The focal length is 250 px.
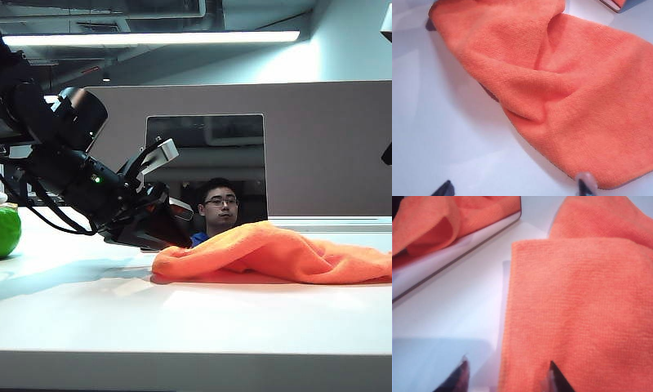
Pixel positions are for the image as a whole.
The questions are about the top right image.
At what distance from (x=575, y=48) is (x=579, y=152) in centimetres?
10.8

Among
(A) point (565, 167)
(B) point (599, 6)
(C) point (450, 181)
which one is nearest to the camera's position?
(A) point (565, 167)

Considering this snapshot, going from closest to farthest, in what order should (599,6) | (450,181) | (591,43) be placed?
1. (450,181)
2. (591,43)
3. (599,6)

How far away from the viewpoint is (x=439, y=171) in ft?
0.742

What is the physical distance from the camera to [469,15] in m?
0.263

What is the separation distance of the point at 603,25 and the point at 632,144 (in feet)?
0.413

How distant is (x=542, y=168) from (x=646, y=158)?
9.0cm

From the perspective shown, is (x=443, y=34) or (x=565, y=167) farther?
(x=443, y=34)

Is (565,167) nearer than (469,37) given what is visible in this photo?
Yes

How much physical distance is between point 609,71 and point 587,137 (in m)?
0.063

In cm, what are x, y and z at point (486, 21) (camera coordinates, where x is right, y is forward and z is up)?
(-3.4, 23.2, 7.2)

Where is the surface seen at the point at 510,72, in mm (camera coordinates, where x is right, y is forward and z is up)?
(-10, 202, 21)

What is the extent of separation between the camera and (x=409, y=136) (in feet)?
0.792

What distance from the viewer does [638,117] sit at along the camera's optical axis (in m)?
0.221

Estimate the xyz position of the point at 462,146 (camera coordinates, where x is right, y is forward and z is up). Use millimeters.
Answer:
(-55, 233, -44)

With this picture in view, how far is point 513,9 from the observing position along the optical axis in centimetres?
23.6

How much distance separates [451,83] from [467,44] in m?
0.058

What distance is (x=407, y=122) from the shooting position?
0.247m

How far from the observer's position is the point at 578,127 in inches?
8.23

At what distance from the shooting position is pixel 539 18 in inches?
8.42

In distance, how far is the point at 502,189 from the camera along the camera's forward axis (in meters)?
0.215

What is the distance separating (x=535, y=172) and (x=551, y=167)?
1.5 cm
